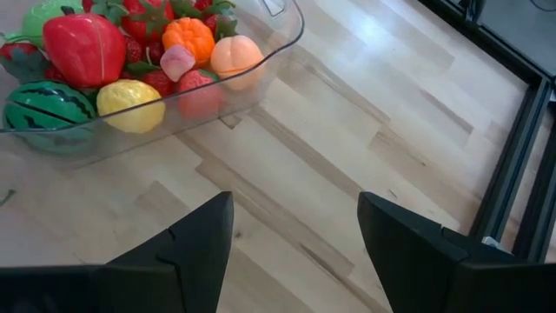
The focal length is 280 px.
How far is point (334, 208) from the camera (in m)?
0.296
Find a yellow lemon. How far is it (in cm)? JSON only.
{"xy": [126, 94], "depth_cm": 23.6}
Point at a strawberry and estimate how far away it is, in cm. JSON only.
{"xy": [134, 56], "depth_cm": 27.1}
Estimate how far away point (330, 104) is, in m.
0.338
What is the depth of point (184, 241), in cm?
6.7
